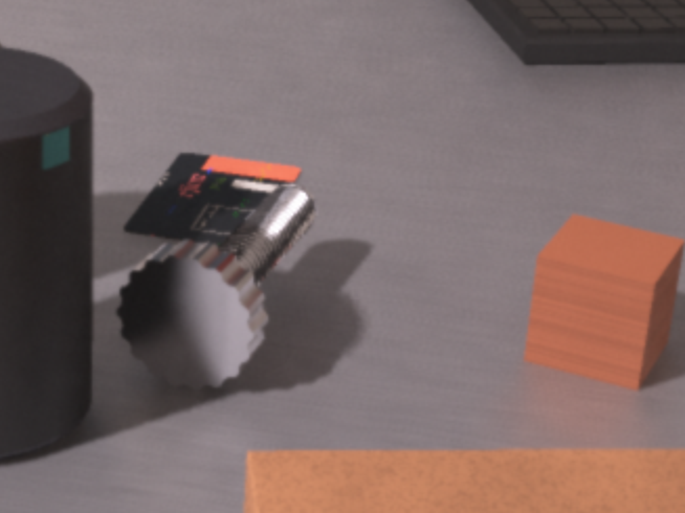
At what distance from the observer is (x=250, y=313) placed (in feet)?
1.791

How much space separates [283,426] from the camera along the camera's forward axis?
548 millimetres

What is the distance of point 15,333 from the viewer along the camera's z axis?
497mm

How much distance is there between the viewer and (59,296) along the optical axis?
0.504 m

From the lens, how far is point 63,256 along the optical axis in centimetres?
50.0

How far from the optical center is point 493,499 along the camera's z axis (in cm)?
43.5

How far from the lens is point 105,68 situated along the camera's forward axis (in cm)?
84.1

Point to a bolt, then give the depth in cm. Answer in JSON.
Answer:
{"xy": [210, 296], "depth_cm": 54.7}

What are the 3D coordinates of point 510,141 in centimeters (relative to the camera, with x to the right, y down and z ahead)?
(7.6, -5.2, 78.6)

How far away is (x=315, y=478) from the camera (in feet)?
1.436
